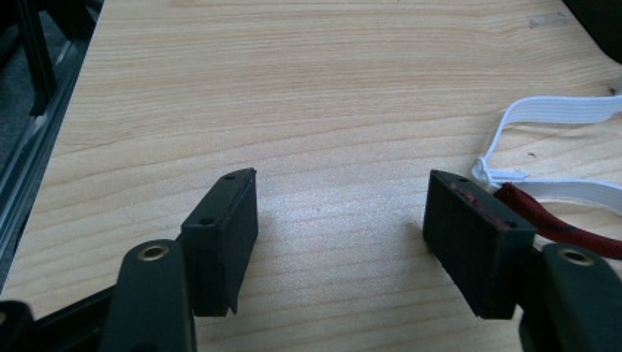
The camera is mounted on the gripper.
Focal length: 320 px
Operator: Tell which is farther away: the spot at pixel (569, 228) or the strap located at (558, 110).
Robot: strap located at (558, 110)
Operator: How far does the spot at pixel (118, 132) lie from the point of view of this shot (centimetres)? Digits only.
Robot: 13
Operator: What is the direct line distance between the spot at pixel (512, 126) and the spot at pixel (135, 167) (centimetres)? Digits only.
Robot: 15
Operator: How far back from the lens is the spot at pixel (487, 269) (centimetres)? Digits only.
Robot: 7
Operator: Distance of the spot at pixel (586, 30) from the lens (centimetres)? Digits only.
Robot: 16
